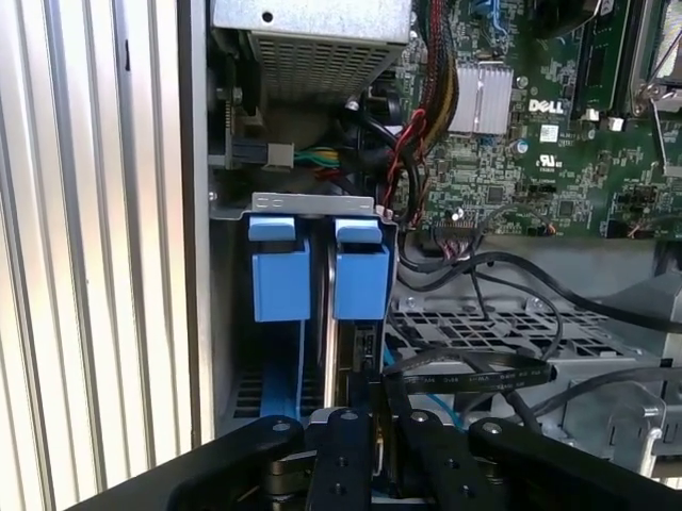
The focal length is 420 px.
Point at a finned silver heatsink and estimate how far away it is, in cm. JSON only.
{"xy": [480, 98], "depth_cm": 28.0}
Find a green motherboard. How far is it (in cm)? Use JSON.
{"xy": [554, 128], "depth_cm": 29.7}
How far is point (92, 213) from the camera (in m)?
0.294
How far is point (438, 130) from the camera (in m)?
0.226
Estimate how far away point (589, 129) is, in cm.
29.7
